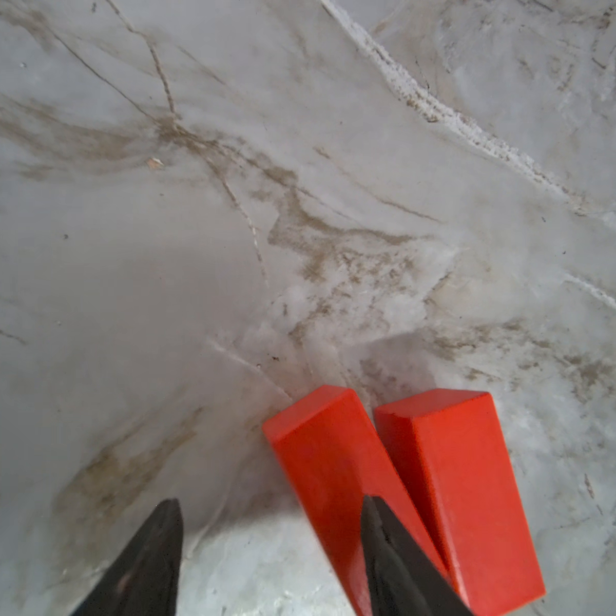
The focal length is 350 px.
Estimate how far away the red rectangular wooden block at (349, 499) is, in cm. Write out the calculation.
Physical span: about 2.9 cm
Edges: (309, 520), (397, 475)
Span in the image = sqrt((397 - 309)^2 + (520 - 475)^2) = 99 px
Depth = focal length * physical span / span in the image = 350 * 2.9 / 99 = 10.3 cm
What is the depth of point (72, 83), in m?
0.134
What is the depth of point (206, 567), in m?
0.121
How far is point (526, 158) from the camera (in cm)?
16.1
